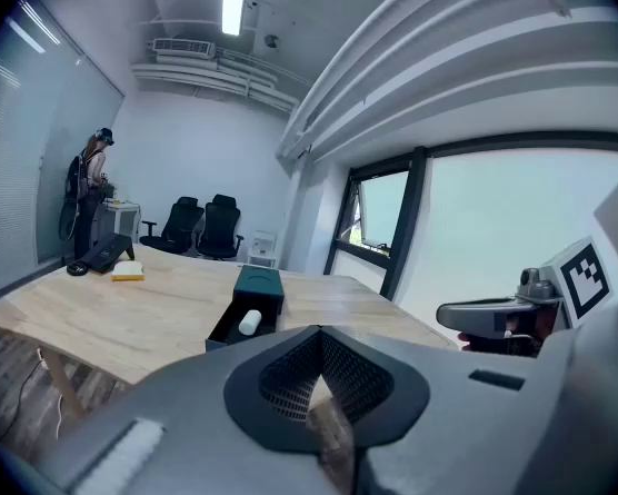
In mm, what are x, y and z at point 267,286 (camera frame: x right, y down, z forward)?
(-137, 127, 538)

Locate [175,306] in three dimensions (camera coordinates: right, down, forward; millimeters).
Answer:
(-377, 164, 395)

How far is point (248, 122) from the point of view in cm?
229.1

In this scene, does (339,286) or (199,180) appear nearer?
(339,286)

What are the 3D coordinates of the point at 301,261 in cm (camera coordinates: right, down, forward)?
(-9.2, 18.2, 210.5)

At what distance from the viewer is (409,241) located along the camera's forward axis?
3.560 ft

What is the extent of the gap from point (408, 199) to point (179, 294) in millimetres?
1373

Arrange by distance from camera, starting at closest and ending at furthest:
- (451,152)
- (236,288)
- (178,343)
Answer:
(178,343) < (236,288) < (451,152)

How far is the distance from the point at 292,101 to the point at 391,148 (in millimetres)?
1850

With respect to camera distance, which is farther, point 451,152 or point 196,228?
point 196,228

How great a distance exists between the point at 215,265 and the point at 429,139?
5.039 ft

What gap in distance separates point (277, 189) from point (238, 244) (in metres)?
1.09

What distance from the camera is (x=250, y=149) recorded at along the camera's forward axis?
7.899 ft

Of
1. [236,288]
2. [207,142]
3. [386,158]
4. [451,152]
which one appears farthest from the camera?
[207,142]

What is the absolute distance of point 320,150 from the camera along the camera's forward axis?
2.05m

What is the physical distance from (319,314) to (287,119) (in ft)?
10.25

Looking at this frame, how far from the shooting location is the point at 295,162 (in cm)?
270.5

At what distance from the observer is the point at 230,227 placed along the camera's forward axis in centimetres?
242.7

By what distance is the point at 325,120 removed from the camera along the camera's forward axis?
1315 millimetres

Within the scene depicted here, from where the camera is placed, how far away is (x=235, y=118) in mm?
2199

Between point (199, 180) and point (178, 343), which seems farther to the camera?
point (199, 180)

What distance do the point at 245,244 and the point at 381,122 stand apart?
8.134 ft

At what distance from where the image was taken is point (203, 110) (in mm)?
1993
